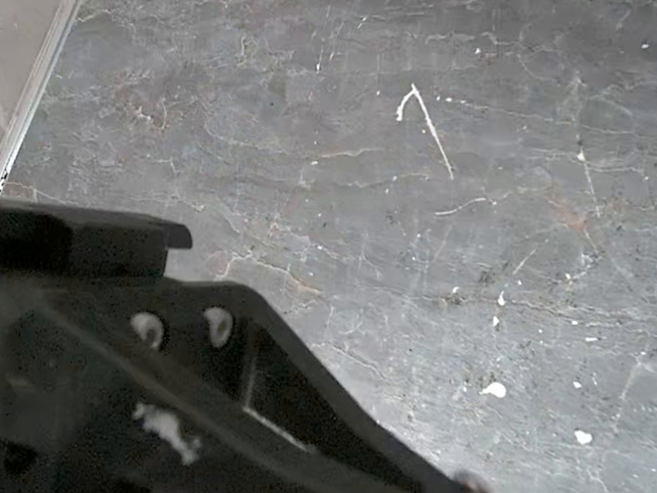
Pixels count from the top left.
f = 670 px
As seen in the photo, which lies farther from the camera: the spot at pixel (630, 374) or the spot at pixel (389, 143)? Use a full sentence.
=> For the spot at pixel (630, 374) versus the spot at pixel (389, 143), the deeper object is the spot at pixel (389, 143).
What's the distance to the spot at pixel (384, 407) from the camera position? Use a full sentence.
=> From the lens, the spot at pixel (384, 407) is about 45.1 cm away.
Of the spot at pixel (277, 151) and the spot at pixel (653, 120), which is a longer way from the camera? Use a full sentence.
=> Checking the spot at pixel (277, 151) against the spot at pixel (653, 120), the farther from the camera turns out to be the spot at pixel (277, 151).
